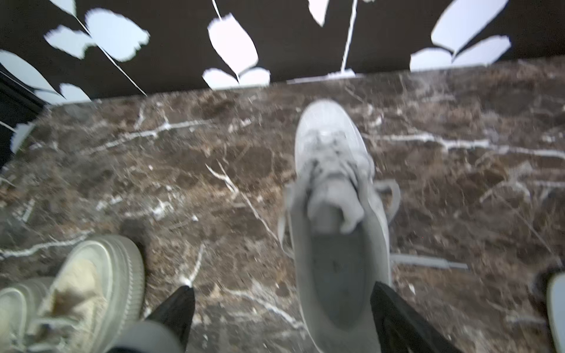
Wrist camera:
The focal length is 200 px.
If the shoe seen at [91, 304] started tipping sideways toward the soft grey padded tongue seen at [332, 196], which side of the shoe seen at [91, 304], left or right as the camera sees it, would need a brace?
right
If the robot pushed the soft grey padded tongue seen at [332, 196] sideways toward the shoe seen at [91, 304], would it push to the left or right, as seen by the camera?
left
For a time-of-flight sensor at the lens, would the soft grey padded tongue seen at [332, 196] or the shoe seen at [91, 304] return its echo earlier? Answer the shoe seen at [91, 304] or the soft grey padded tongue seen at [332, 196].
the soft grey padded tongue
